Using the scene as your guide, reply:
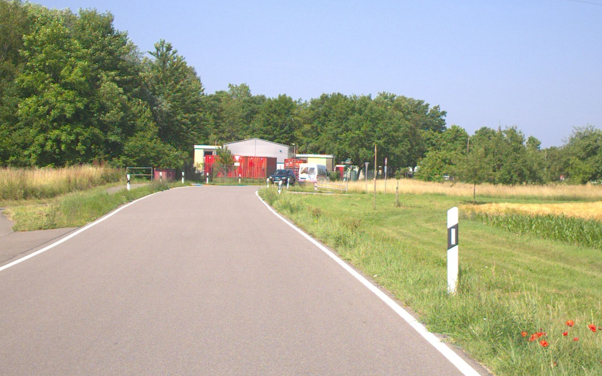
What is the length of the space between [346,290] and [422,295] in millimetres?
1908

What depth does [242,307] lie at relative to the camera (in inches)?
589

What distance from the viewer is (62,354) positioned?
11041mm

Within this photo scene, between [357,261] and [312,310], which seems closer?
[312,310]

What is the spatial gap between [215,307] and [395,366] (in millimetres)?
4876

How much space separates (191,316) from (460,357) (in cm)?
392

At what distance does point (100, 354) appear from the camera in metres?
11.0

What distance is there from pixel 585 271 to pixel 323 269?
11426 mm

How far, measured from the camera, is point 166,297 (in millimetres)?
15913

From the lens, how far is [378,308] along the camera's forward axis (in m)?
15.0

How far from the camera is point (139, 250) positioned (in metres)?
24.9

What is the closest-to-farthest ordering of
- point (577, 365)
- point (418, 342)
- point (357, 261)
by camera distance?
1. point (577, 365)
2. point (418, 342)
3. point (357, 261)

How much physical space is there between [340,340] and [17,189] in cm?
4929

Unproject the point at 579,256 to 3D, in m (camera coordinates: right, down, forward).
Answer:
(7.76, 1.89, 36.49)

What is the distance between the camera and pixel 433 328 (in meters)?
13.0

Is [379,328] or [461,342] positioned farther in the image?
[379,328]

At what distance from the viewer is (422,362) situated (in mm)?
10669

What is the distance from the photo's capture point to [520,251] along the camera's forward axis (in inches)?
1501

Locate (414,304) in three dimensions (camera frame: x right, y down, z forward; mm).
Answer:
(1329, 1358, 15351)

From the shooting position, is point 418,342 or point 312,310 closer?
point 418,342

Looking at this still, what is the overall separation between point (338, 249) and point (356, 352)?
48.3 ft

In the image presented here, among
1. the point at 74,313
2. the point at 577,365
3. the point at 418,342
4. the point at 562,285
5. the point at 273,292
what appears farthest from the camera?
the point at 562,285

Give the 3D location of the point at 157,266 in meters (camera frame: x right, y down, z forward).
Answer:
(-2.27, 1.24, 20.78)
